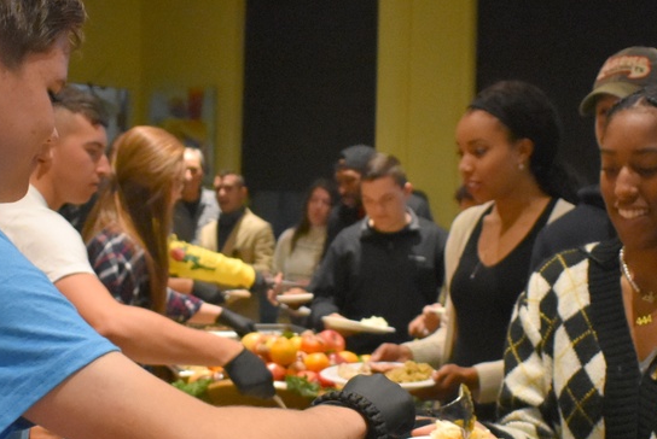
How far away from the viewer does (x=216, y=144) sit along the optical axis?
1070 centimetres

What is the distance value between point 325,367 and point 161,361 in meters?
0.83

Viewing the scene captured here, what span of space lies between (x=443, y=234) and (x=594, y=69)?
4.00m

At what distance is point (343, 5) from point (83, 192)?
7055 mm

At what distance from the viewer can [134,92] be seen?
11.5 meters

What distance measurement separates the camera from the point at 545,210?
319 cm

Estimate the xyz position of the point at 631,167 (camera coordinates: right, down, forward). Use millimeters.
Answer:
(556, -96, 2022)

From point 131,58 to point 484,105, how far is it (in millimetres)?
8670

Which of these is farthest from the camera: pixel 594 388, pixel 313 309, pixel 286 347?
pixel 313 309

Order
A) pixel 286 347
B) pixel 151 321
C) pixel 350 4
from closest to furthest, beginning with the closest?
pixel 151 321
pixel 286 347
pixel 350 4

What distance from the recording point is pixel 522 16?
8785 mm

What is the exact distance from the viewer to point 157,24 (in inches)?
446

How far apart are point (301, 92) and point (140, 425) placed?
9.29 metres

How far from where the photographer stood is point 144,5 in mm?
11477

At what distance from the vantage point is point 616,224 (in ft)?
6.75

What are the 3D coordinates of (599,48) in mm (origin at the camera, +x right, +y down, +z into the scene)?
(2065, -1299, 8429)

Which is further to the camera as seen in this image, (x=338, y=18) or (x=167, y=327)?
(x=338, y=18)

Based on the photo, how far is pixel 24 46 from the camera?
105 cm

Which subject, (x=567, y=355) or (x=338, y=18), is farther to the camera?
(x=338, y=18)

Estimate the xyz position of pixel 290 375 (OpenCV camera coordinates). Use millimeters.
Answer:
(-123, 504, 3484)

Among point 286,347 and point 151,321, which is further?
point 286,347

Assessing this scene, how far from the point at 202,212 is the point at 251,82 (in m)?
2.60

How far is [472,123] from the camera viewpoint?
3.29 m
